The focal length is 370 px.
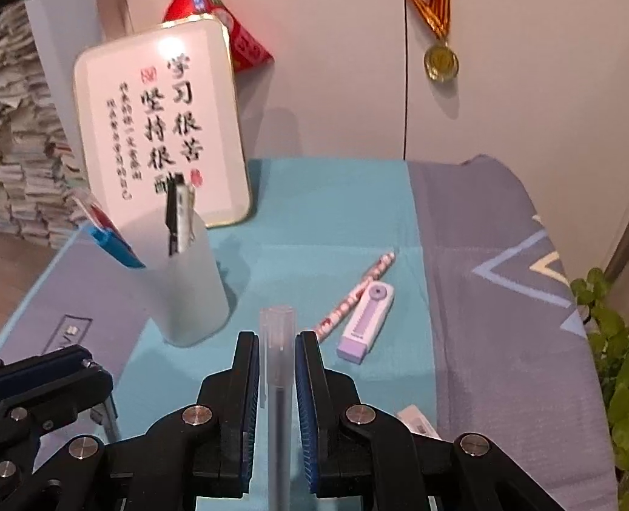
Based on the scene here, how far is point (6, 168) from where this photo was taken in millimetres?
1031

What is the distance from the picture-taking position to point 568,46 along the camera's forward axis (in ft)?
1.442

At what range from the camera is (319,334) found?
29.2 centimetres

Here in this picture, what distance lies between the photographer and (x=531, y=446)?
0.685 feet

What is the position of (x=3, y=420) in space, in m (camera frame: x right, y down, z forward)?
(-0.109, 0.062, 0.090)

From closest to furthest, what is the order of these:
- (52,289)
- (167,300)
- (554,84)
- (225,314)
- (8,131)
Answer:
(167,300)
(225,314)
(52,289)
(554,84)
(8,131)

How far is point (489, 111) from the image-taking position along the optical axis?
0.565 meters

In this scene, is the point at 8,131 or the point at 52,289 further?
the point at 8,131

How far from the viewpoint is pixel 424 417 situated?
231 mm

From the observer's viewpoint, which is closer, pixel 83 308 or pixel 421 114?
pixel 83 308

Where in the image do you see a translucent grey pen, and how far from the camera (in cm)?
[279,414], 12.3 cm

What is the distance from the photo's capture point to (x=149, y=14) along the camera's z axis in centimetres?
55.4

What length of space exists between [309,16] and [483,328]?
52.9 centimetres

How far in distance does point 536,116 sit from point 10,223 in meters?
1.872

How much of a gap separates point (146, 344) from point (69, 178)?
947 mm

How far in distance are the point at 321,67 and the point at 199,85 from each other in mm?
296

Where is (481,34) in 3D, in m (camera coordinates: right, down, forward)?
(0.276, -0.346, 0.479)

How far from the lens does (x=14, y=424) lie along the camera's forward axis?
3.56 inches
